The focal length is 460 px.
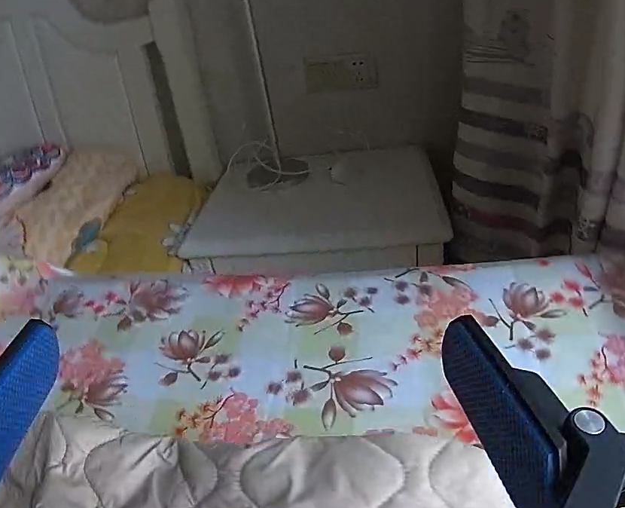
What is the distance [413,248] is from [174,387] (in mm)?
571

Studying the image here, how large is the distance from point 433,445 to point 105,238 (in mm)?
895

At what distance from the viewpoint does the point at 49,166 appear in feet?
3.350

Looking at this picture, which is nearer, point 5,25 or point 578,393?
point 578,393

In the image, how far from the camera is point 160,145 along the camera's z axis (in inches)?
46.24

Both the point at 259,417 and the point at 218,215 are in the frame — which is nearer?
the point at 259,417

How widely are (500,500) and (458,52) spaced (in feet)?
3.367

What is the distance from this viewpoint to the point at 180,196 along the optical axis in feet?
3.602

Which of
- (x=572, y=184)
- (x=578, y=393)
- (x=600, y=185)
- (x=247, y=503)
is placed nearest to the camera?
(x=247, y=503)

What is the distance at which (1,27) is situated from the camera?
99.1 centimetres

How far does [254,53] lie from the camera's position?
3.319 feet

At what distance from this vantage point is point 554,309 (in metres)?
0.420

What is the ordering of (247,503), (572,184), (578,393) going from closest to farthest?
(247,503)
(578,393)
(572,184)

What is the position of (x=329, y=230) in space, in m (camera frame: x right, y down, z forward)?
(0.032, -0.045, 0.885)

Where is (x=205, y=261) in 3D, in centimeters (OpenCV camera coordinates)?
(-21.5, 1.6, 92.0)

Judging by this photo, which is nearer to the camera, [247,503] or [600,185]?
[247,503]

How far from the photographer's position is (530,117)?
727 millimetres

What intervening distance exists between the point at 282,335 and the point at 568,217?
50.2cm

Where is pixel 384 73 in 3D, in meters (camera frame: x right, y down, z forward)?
(0.183, -0.430, 1.059)

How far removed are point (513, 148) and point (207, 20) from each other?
0.764m

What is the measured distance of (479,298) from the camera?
17.91 inches

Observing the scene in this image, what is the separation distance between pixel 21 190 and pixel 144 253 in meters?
0.373

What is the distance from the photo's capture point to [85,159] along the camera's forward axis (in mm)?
1120
